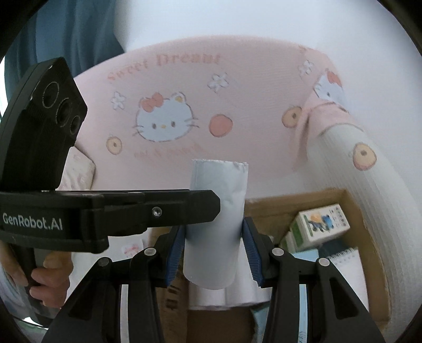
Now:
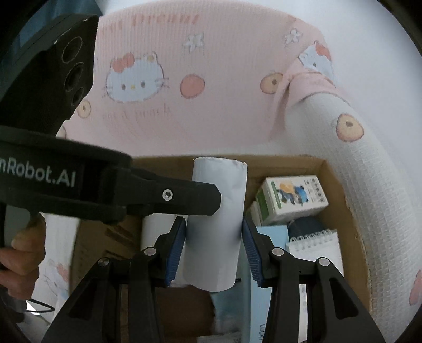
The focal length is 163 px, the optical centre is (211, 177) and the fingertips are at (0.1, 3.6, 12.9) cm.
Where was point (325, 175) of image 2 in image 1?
[346, 202]
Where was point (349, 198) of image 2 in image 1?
[367, 219]
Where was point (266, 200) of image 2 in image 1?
[300, 230]
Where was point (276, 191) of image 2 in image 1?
[308, 223]
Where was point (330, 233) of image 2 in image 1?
[352, 251]
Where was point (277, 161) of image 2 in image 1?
[307, 197]
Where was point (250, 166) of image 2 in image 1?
[285, 203]
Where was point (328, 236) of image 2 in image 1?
[350, 254]
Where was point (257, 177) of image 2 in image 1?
[291, 212]
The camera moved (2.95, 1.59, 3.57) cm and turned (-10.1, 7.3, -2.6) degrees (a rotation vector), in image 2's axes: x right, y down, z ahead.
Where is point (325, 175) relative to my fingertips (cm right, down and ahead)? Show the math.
Same point in image 1: (346, 202)
Lens distortion: too large to triangulate
Estimated depth ≈ 17.9 cm
Right of the camera ≈ 15.2 cm
Down from the camera ≈ -0.4 cm
From the fingertips = (right, down, depth) - fingertips = (15.2, -0.4, 17.9) - (0.1, 3.6, 12.9) = (15.1, -4.0, 5.0) cm
Between the fingers? no
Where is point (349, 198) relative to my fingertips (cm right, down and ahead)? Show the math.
Same point in image 1: (367, 219)
Lens distortion: too large to triangulate
Estimated depth ≈ 17.4 cm
Right of the camera ≈ 20.4 cm
Down from the camera ≈ 3.0 cm
From the fingertips = (right, down, depth) - fingertips = (20.4, 3.0, 17.4) - (0.1, 3.6, 12.9) = (20.3, -0.6, 4.5) cm
Between the fingers? no
